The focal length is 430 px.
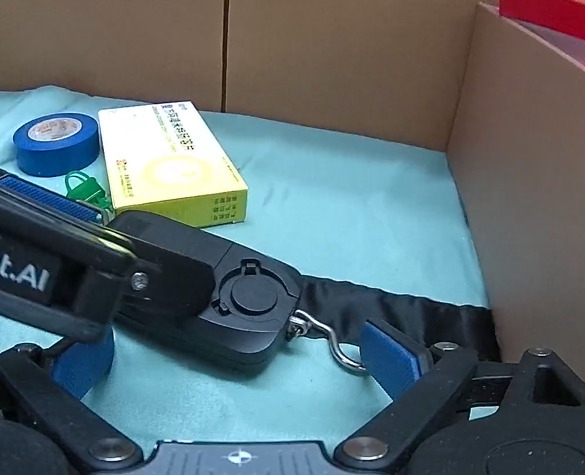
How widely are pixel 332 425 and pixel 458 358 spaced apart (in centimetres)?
6.2

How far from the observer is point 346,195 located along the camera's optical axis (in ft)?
0.83

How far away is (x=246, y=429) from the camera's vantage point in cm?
13.1

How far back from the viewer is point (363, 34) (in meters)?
0.27

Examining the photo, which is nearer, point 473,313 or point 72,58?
point 473,313

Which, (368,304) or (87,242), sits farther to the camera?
(368,304)

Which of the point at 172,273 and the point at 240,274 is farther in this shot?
the point at 240,274

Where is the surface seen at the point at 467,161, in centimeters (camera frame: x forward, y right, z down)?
(25.9, 11.3, -4.7)

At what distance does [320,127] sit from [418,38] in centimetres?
10.1

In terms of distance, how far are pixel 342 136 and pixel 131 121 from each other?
15.1 centimetres

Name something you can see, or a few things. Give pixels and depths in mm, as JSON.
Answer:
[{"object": "hook", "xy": [334, 343], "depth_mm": 164}, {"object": "scale", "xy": [228, 308], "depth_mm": 142}]

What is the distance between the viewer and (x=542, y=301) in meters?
0.14

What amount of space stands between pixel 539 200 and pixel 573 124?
0.122ft

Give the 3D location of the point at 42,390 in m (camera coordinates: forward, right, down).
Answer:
(0.068, -0.046, 0.030)

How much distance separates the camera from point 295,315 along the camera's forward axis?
0.16 metres

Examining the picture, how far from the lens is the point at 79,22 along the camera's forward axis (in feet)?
0.92

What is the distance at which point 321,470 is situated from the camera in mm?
56

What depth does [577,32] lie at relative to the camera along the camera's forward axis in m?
0.16
